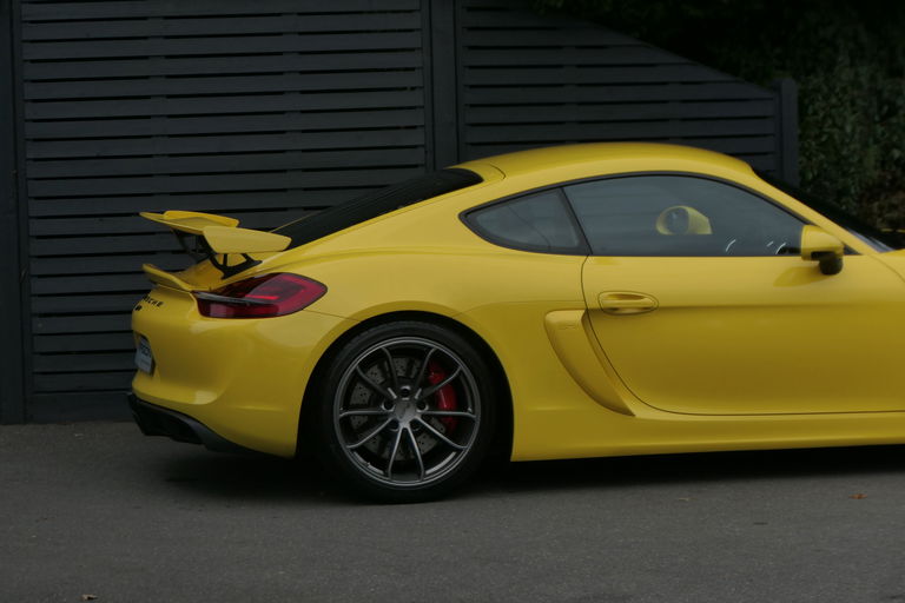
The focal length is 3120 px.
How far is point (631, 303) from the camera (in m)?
11.34
